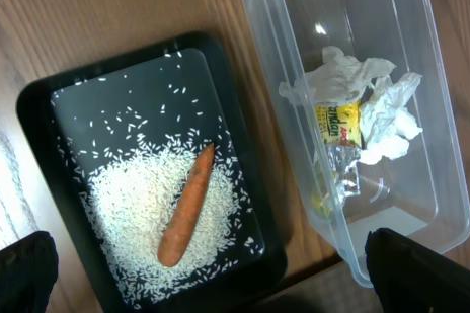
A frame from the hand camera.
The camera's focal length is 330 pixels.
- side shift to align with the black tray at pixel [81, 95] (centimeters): 12.4 left
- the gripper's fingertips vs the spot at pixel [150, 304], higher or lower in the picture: higher
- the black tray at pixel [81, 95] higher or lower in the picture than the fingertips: higher
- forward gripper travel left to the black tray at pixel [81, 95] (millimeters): 231
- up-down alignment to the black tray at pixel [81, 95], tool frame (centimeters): 3.7 down
